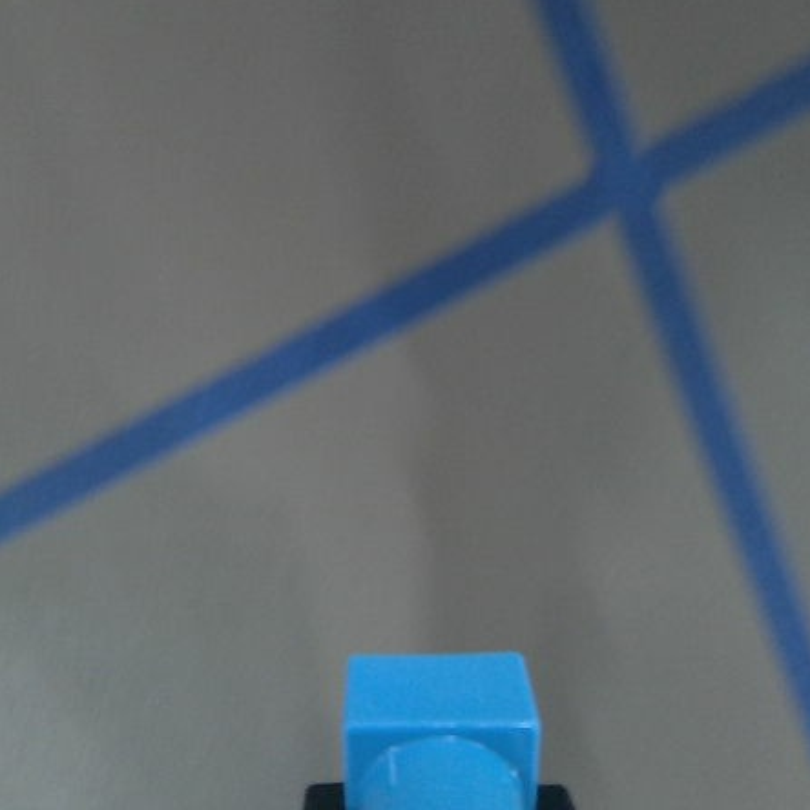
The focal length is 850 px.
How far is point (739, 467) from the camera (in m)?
0.20
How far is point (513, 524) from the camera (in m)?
0.20
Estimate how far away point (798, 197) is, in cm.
19.4
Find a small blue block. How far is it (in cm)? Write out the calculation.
Pixel: (407, 701)
Edges: (343, 731), (539, 731)
Size in pixels = 539 - 343 = 196 px
True size ~ 3.2 cm
Distance = focal length * true size / size in pixels = 850 * 3.2 / 196 = 13.9 cm
